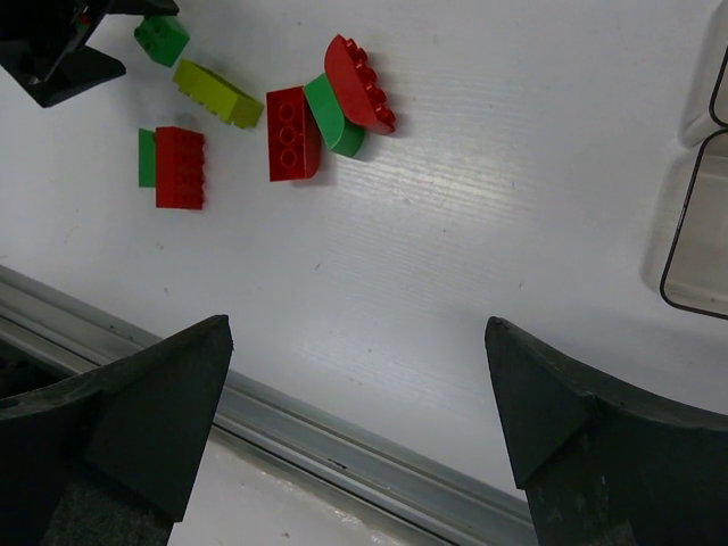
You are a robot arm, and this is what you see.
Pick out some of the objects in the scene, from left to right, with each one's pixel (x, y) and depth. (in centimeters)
green toy block: [147, 139], 35.4 cm
red toy block: [180, 158], 34.7 cm
green toy block: [221, 98], 32.1 cm
red toy block: [295, 139], 31.1 cm
green toy block: [345, 138], 29.0 cm
red toy block: [353, 81], 27.9 cm
clear plastic container: [695, 275], 24.1 cm

